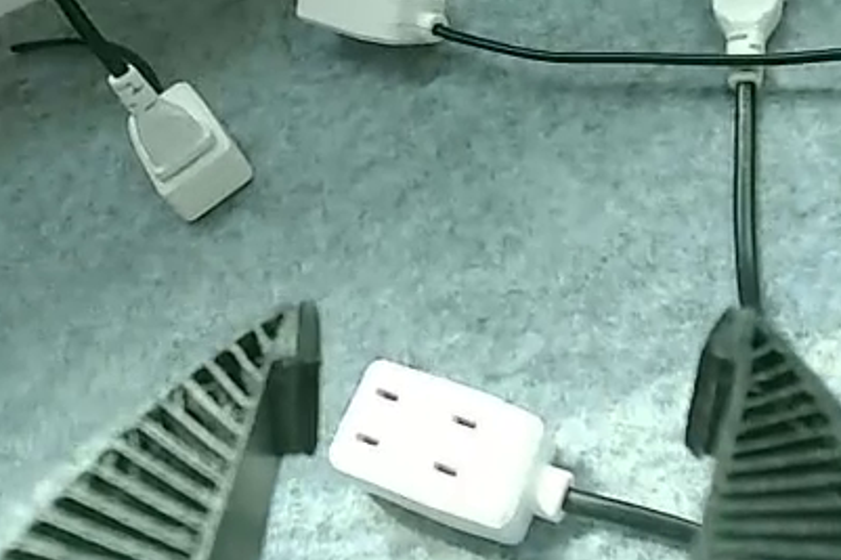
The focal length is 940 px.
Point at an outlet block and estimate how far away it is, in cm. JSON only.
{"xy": [441, 447], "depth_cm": 21.9}
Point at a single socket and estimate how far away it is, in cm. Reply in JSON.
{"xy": [187, 149], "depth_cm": 31.2}
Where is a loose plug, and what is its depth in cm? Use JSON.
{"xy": [747, 1], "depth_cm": 27.5}
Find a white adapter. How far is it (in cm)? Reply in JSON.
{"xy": [368, 1], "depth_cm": 31.6}
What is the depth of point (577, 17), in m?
0.313
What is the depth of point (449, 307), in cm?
26.4
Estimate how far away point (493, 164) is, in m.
0.289
